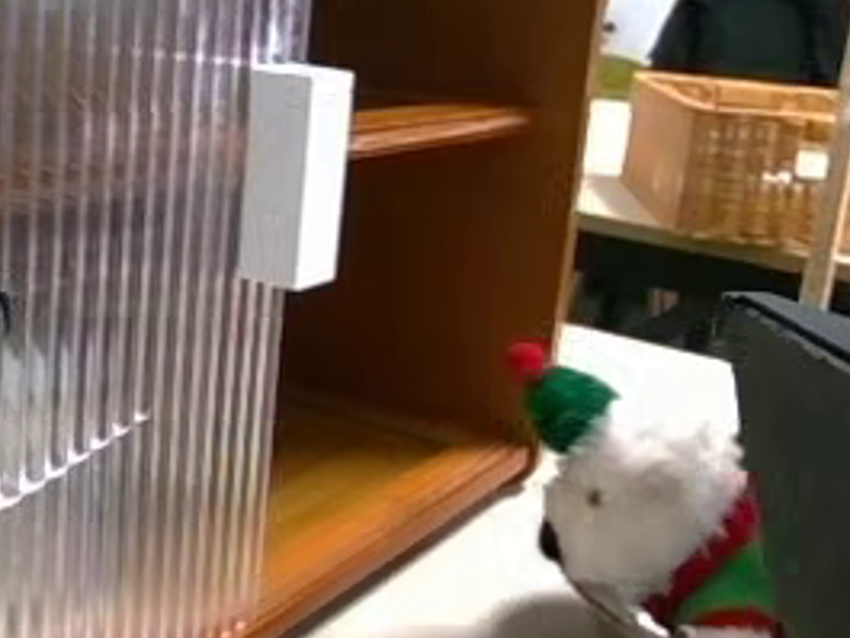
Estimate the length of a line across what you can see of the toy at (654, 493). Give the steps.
True size ≈ 6.4 cm
Endpoints: (607, 601), (686, 422)
Apparent size = √((686 - 607)² + (601 - 422)²) = 196 px
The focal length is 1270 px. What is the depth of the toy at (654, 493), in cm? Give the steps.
Distance from the camera = focal length × true size / apparent size = 1270 × 6.4 / 196 = 41.5 cm
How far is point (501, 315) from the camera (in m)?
0.557
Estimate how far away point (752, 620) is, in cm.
36.8
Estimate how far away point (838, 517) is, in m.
0.089
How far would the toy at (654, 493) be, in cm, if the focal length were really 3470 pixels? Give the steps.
Distance from the camera = focal length × true size / apparent size = 3470 × 6.4 / 196 = 113.3 cm
